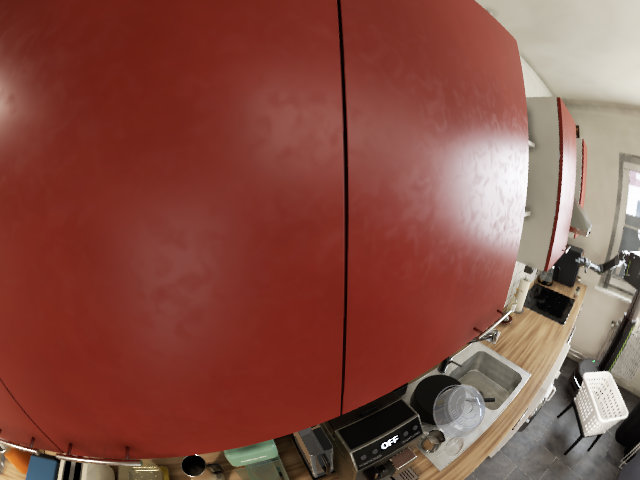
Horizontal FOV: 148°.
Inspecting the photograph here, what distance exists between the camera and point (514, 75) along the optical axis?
1.281 feet

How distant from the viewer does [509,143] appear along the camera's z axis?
0.418 meters

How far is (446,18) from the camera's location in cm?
26.9

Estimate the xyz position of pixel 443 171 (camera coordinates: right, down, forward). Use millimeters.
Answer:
(187, -104, 335)

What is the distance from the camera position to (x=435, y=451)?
651 mm

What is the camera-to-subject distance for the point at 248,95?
0.202 meters

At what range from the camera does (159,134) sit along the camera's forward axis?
0.582 feet

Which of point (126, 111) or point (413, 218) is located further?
point (413, 218)

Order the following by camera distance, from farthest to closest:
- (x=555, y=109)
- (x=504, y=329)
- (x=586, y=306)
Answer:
(x=586, y=306) → (x=504, y=329) → (x=555, y=109)

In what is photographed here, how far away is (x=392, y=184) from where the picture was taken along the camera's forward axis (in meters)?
0.298

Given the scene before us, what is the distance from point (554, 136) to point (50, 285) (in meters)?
1.578

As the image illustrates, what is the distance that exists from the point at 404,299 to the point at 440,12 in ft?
1.636

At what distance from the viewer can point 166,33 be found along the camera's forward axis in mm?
146

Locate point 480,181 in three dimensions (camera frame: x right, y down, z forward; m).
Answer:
(0.298, -0.109, 0.387)

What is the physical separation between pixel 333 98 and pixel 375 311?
284 millimetres

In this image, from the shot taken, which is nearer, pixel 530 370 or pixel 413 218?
pixel 413 218

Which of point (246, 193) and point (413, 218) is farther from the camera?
point (413, 218)

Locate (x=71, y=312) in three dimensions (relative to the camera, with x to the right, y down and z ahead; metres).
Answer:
(-0.273, 0.080, 0.166)

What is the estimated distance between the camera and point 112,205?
0.567ft

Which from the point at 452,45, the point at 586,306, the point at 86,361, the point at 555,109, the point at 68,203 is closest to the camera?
the point at 68,203

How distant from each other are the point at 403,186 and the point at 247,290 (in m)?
0.230

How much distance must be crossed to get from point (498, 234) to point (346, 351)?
1.409 ft

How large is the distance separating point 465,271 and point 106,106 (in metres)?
0.593
